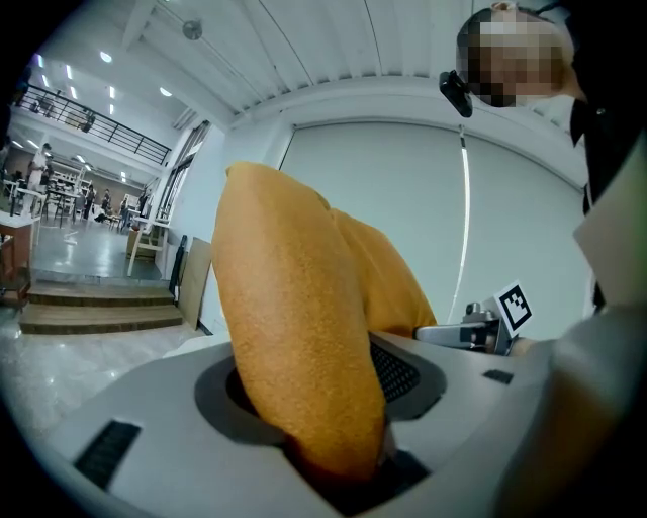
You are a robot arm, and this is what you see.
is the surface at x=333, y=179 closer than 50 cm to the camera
No.
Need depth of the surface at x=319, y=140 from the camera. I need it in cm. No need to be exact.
That's 135 cm.
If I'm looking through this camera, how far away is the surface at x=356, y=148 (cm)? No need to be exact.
About 119 cm from the camera.
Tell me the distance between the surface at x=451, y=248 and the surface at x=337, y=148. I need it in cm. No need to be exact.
roughly 129 cm
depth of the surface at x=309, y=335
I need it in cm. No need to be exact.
About 6 cm from the camera.
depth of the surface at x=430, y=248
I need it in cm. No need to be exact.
It's roughly 89 cm from the lens.
